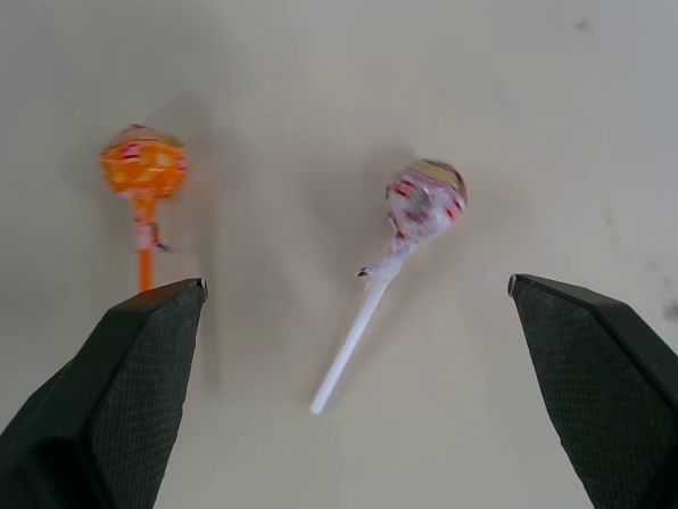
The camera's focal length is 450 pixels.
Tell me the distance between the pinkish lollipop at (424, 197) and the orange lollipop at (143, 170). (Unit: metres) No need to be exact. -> 0.09 m
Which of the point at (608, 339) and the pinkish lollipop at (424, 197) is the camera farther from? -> the pinkish lollipop at (424, 197)
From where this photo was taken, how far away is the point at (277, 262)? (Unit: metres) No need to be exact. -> 0.16 m
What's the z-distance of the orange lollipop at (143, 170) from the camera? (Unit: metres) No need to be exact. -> 0.14 m
